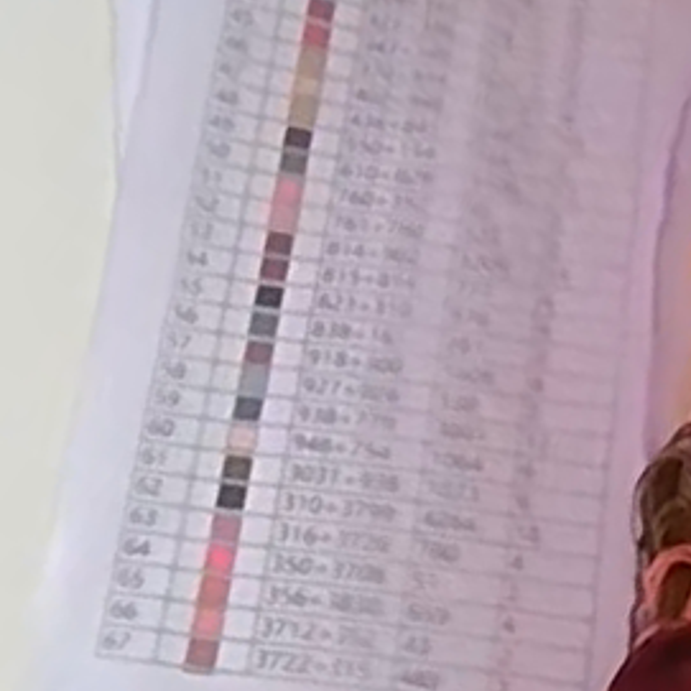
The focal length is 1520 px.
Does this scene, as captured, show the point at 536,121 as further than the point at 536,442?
Yes

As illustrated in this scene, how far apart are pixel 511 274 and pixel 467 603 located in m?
0.09

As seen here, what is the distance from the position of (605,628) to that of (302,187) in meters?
0.14

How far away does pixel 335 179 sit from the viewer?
0.40 metres

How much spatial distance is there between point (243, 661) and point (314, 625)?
18 millimetres

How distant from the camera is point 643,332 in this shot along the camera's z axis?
1.225 feet

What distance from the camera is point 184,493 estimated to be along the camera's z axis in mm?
367

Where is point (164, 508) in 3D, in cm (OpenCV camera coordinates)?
(-4.3, 3.9, 36.5)

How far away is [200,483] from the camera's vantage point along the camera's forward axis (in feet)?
1.21

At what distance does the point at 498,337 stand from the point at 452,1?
0.330 feet

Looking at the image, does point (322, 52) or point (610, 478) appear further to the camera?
point (322, 52)

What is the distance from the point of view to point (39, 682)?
0.35 m

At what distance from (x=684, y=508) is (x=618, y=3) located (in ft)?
0.48

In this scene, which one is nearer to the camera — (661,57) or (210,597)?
(210,597)

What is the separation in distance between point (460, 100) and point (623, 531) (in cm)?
12.6

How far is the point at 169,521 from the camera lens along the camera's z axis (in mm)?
364

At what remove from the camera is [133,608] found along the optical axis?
13.98 inches

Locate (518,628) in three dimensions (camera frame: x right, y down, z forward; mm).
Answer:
(40, 66, 347)

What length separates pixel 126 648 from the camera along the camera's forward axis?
0.35 meters

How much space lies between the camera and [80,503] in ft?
1.20

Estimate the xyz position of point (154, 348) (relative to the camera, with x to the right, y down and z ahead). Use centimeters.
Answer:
(-4.7, 0.1, 38.0)
